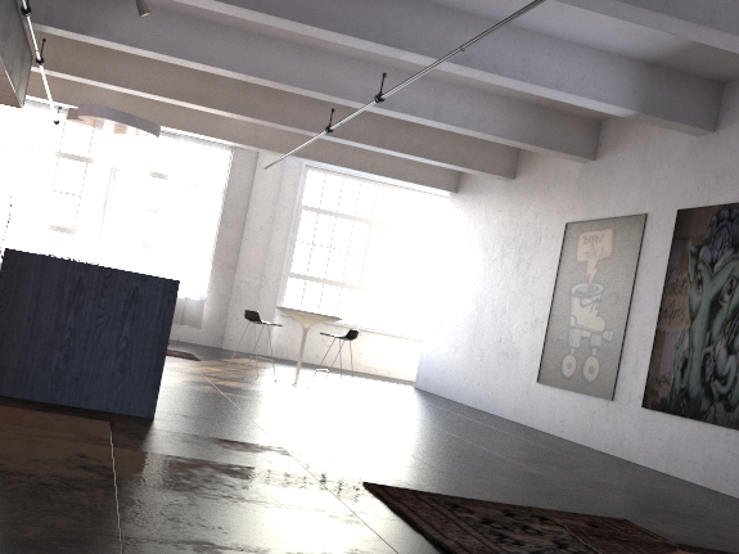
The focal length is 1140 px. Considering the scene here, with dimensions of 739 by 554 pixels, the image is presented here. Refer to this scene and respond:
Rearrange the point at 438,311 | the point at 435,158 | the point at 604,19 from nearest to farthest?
the point at 604,19 → the point at 435,158 → the point at 438,311

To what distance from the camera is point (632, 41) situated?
10.6m

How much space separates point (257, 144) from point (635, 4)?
1160 centimetres

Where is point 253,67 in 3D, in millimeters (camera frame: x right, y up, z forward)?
(-1317, 2394, 13269)

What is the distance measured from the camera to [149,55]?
13.3 meters

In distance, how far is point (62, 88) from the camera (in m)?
18.3

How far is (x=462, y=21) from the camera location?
10779 millimetres

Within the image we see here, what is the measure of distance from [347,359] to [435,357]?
11.6 feet

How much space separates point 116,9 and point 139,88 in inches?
116

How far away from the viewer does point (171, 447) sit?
21.4 ft

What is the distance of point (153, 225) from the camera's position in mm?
21472

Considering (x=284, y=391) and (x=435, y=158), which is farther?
(x=435, y=158)

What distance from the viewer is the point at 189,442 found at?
6900mm

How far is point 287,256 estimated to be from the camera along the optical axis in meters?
22.1

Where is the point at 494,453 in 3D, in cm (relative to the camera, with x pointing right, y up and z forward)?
(109, -154, 988)

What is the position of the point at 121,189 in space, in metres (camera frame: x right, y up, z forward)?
(-4.51, 1.58, 21.20)

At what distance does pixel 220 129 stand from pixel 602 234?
7693 millimetres

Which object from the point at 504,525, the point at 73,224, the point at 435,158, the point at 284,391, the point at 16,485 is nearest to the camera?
the point at 16,485

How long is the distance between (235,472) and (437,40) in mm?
5870

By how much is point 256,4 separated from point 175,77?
229 inches

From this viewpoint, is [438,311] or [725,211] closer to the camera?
[725,211]

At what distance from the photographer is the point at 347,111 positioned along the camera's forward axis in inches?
648
